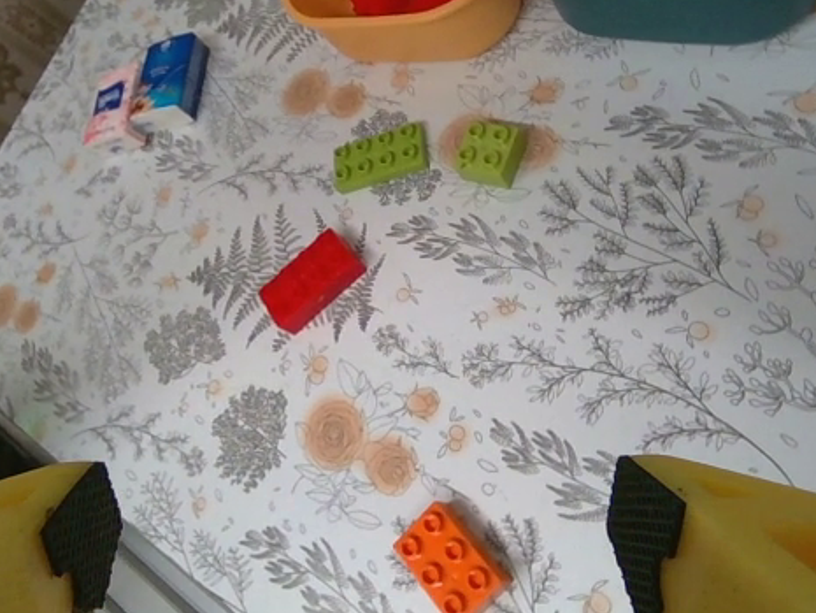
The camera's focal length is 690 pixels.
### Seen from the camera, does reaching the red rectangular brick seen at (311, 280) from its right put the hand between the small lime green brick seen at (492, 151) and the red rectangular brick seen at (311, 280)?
Yes.

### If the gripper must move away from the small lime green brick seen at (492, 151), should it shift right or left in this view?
Left.

